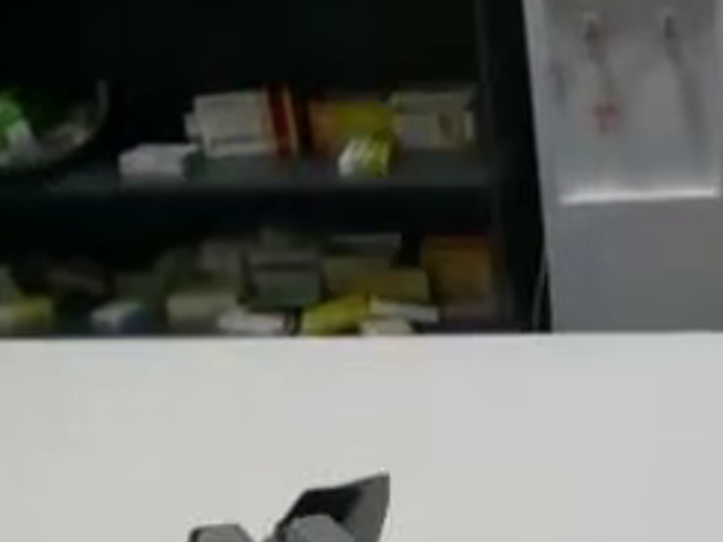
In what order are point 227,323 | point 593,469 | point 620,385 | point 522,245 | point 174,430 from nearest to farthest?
point 593,469
point 620,385
point 174,430
point 522,245
point 227,323

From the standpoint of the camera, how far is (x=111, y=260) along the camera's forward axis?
2152 millimetres

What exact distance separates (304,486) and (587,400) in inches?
4.90

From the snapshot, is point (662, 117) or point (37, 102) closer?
point (662, 117)

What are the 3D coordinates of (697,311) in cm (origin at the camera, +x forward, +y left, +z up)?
(146.7, -52.1, -6.2)

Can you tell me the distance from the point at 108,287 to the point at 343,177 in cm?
67.5

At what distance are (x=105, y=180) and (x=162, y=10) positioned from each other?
13.35 inches

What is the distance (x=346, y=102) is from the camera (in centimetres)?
179.7

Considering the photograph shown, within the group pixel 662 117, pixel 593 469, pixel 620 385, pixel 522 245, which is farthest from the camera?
pixel 522 245

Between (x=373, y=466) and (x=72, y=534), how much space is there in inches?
4.65

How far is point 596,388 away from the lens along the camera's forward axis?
0.425m

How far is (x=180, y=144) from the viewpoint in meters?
2.006

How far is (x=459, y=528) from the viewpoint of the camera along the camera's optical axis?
364 millimetres

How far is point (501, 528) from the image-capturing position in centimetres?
36.0

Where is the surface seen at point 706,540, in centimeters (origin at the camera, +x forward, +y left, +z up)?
(33.1, -12.1, -9.5)

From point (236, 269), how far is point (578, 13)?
3.001ft

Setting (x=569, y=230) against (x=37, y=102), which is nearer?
(x=569, y=230)

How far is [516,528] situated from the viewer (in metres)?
0.358

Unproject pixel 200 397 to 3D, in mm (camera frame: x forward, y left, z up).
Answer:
(480, 73, -59)

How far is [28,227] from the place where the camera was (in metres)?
2.182

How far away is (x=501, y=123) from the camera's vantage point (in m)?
1.686

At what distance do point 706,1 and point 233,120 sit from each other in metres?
0.894
